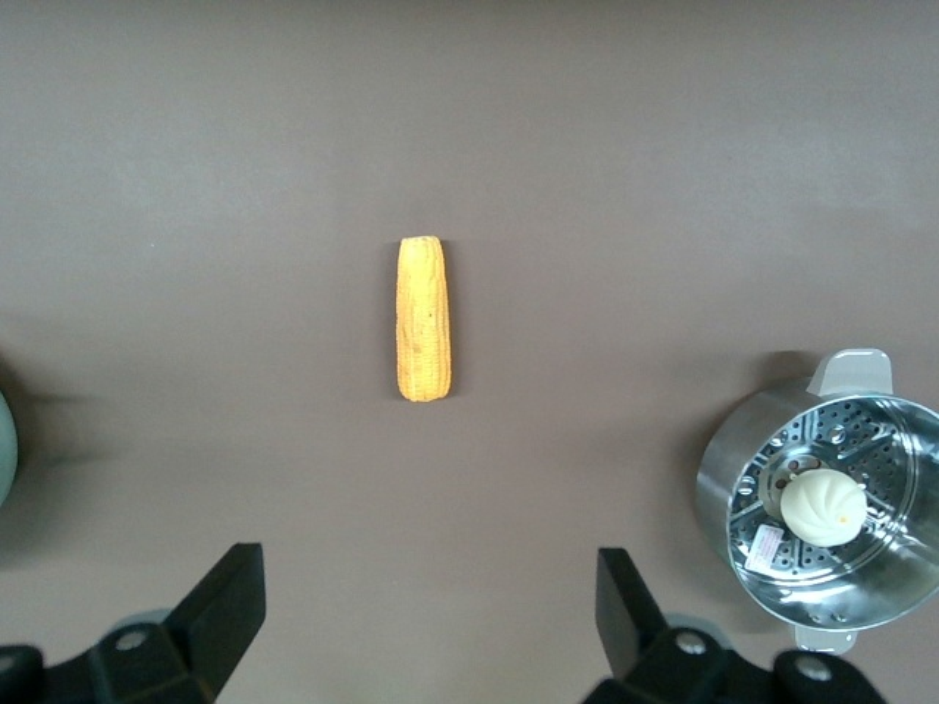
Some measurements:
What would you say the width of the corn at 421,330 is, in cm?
About 4.8 cm across.
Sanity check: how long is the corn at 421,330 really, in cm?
It's about 15.1 cm long.
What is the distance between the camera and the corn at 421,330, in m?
Estimated at 0.521 m.
